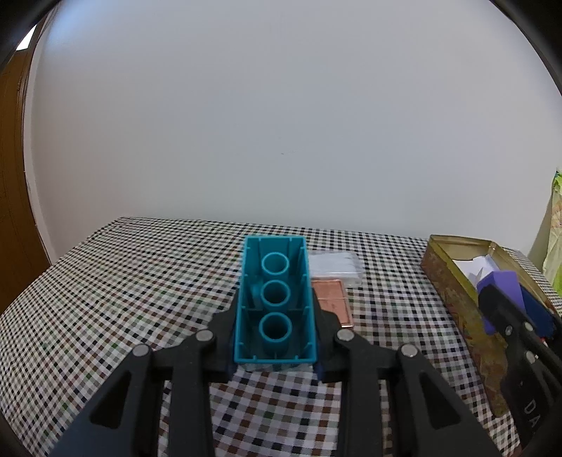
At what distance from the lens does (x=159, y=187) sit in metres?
0.441

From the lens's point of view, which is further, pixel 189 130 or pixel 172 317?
pixel 189 130

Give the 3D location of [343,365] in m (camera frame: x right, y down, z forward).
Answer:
(0.024, 0.046, 0.066)

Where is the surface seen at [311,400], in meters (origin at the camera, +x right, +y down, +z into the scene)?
(0.027, 0.125, 0.132)

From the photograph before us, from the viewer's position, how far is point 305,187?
15.23 inches

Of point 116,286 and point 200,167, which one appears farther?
point 200,167

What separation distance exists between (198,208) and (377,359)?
0.449m

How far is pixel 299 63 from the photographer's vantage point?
0.909 feet

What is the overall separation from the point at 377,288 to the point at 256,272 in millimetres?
198

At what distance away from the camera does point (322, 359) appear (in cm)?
7.0

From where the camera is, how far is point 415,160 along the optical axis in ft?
1.046

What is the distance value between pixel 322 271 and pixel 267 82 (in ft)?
1.068

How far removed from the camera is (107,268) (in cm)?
27.2

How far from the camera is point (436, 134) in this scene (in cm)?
28.2

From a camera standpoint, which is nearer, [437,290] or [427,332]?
[427,332]

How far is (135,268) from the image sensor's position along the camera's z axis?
0.279 metres

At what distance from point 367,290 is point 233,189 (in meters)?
0.306

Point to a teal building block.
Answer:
(275, 299)
